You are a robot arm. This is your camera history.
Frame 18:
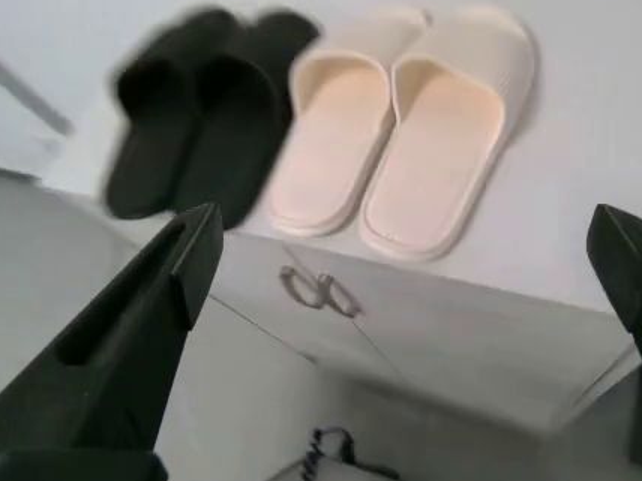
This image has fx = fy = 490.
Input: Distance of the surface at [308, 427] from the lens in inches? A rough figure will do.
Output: 39 inches
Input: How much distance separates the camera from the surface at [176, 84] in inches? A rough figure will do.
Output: 21 inches
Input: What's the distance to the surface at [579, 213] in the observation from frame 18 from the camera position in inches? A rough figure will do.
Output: 15 inches
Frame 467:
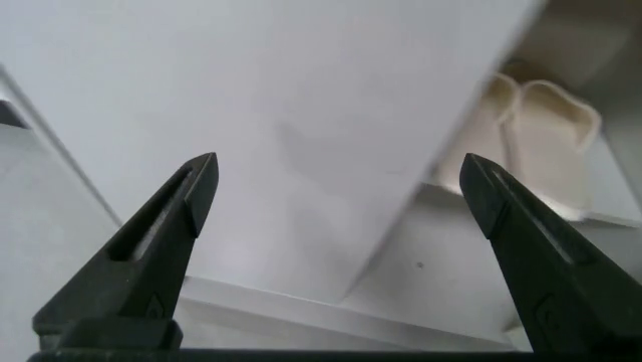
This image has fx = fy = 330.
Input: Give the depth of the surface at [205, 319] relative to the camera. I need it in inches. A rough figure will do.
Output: 14 inches
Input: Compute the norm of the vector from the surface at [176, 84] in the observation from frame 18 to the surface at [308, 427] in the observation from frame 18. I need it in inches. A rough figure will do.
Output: 28 inches
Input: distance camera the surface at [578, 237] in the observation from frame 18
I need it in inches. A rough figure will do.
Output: 15 inches
